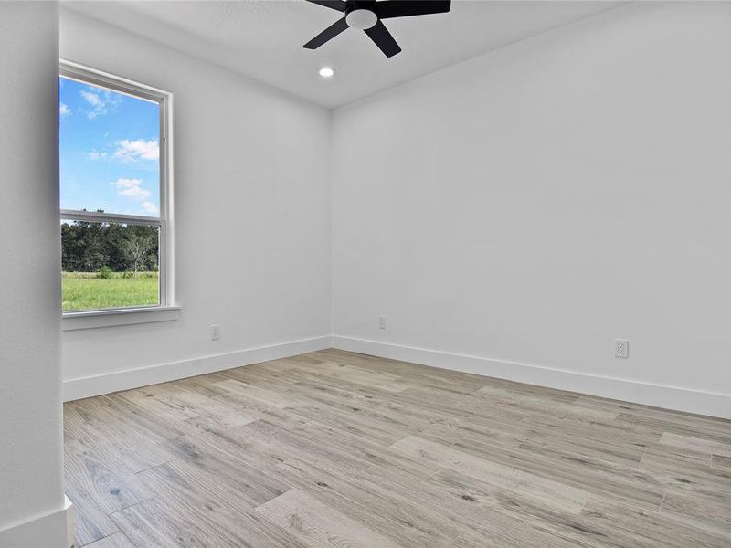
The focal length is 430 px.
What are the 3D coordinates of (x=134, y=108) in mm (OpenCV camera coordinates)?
(-1744, -1252, 3171)

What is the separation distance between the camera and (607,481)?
70.1 inches

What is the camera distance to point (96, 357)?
2866 mm

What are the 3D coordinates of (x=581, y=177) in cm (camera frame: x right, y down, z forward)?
(151, -68, 303)

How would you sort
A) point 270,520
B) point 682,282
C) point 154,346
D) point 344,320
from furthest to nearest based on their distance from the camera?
point 344,320
point 154,346
point 682,282
point 270,520

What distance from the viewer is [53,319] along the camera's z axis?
1.22 metres

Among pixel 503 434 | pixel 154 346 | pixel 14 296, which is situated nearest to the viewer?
pixel 14 296

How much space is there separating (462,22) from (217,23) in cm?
171

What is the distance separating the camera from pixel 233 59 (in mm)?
3490

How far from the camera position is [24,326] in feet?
3.81

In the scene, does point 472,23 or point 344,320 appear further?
point 344,320

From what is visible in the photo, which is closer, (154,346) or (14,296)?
(14,296)

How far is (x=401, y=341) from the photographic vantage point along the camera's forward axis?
4058 mm

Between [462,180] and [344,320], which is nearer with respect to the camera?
[462,180]

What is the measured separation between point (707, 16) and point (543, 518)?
9.75ft

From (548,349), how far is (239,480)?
238 centimetres

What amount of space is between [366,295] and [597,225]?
7.10 ft

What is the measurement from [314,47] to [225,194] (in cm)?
143

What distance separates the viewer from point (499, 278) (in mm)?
3431

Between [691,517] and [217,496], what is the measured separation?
1715 millimetres

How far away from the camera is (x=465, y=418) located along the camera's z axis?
250cm

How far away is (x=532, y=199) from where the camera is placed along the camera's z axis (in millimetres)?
3259

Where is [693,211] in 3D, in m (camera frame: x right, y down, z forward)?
(1.99, -0.38, 2.64)
